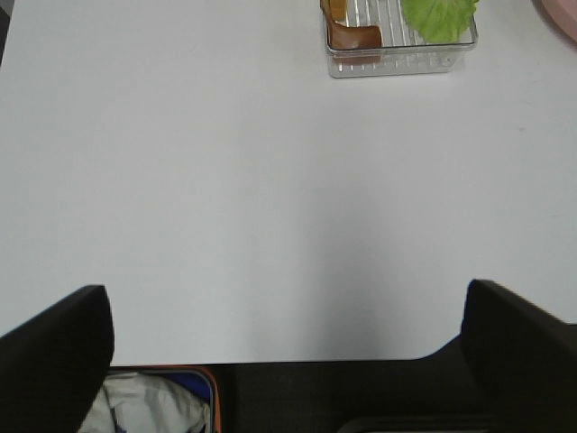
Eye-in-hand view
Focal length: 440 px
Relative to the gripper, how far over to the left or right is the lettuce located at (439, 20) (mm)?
Right 153 millimetres
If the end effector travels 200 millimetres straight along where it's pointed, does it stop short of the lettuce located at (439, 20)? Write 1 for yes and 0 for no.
1
